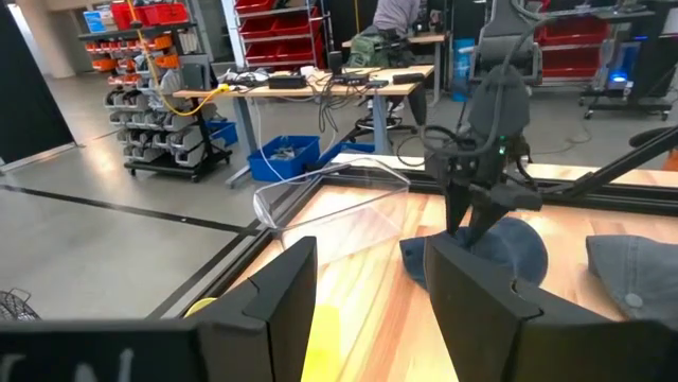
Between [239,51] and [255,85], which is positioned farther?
[239,51]

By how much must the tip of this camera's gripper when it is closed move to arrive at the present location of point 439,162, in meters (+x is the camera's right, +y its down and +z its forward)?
(0.114, -0.059, 0.327)

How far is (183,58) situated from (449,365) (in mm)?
3053

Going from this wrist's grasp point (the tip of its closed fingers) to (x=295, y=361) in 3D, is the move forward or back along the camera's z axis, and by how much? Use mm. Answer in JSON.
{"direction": "back", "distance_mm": 32}

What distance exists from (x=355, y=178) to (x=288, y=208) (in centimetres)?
18.6

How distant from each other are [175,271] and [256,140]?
1.77 meters

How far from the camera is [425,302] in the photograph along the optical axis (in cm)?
47.5

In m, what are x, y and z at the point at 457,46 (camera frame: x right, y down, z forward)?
(1.387, -1.782, 4.101)

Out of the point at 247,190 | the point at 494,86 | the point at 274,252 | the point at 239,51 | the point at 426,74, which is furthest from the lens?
the point at 239,51

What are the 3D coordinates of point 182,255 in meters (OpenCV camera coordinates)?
(-1.016, 0.387, 2.181)

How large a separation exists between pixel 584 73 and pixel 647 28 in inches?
29.62

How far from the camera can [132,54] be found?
2912mm

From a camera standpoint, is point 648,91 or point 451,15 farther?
point 451,15

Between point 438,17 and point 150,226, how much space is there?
3888mm

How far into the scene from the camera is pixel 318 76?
2480 millimetres

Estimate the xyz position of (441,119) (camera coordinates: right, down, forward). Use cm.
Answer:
(105.9, -80.0, 364.8)

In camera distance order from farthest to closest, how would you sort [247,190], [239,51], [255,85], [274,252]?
1. [239,51]
2. [247,190]
3. [255,85]
4. [274,252]

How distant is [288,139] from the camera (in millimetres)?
3349

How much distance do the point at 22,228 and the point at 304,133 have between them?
2507 mm

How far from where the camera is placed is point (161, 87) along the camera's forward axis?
9.100 feet

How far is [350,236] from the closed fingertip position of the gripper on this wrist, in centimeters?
46.4

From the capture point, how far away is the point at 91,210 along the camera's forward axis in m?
2.86

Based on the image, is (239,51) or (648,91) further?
(239,51)

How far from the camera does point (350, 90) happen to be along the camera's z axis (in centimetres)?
209.8

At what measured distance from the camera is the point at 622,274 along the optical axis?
0.41 meters

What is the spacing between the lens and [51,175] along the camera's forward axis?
370.4 cm

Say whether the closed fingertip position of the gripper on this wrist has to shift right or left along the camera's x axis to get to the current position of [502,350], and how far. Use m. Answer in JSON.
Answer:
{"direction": "right", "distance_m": 0.021}
